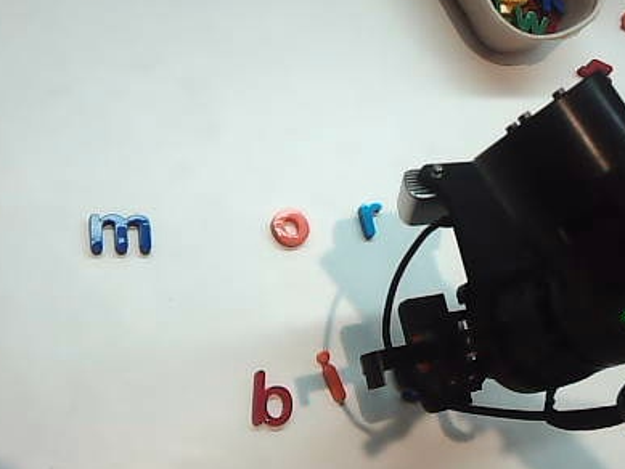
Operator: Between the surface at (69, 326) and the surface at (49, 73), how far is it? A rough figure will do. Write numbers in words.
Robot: one hundred sixty-five millimetres
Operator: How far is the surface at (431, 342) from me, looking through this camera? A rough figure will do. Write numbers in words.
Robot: three hundred fifty millimetres
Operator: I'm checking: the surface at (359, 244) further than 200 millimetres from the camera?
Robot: yes
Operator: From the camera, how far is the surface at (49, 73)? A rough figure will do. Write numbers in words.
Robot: four hundred seventy-eight millimetres
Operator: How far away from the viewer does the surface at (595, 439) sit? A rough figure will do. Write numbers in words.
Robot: four hundred eighty-six millimetres
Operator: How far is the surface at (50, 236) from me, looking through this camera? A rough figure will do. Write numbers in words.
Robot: four hundred thirty-six millimetres
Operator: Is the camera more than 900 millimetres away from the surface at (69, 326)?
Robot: no
